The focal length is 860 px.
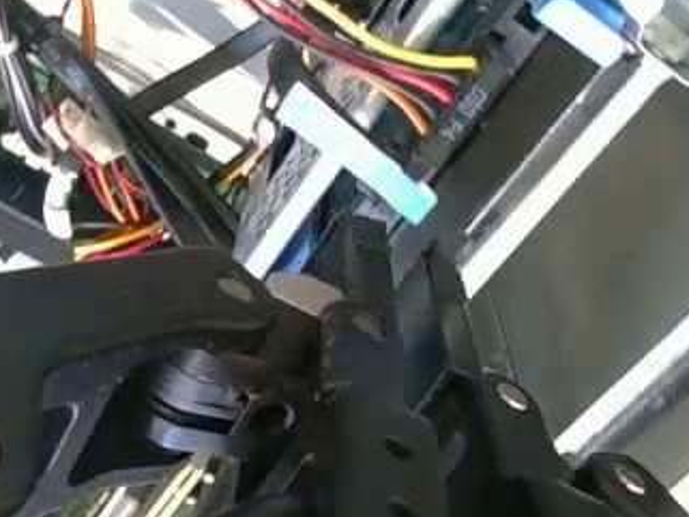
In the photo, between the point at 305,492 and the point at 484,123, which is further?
the point at 484,123

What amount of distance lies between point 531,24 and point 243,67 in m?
0.175

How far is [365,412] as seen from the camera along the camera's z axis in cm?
9.3

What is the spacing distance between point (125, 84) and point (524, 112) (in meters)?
0.199

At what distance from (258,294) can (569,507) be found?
0.155 feet

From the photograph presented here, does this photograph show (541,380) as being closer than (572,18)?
No

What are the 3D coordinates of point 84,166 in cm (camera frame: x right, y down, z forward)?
(-8.1, -2.8, 26.7)

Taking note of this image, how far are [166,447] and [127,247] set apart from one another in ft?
0.557

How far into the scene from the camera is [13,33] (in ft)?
0.796

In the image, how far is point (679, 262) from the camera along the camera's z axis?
0.223 m

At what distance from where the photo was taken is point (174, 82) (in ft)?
0.913

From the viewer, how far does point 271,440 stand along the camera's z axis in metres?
0.108

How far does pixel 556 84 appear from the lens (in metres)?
0.165

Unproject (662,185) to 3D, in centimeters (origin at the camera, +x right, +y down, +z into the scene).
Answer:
(9.2, -2.1, 24.9)

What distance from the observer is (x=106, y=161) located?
0.269m

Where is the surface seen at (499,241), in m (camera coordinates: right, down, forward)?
(0.033, -0.003, 0.182)

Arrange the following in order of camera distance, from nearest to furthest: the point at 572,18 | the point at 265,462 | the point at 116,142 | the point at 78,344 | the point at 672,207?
1. the point at 78,344
2. the point at 265,462
3. the point at 572,18
4. the point at 672,207
5. the point at 116,142

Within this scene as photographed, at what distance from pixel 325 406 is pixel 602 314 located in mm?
167

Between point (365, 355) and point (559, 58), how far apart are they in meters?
0.081

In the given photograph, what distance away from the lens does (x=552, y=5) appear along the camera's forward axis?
149 millimetres

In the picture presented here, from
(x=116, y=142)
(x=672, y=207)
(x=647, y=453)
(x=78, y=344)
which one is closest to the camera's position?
(x=78, y=344)

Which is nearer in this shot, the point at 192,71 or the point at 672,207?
the point at 672,207

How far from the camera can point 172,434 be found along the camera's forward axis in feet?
0.340
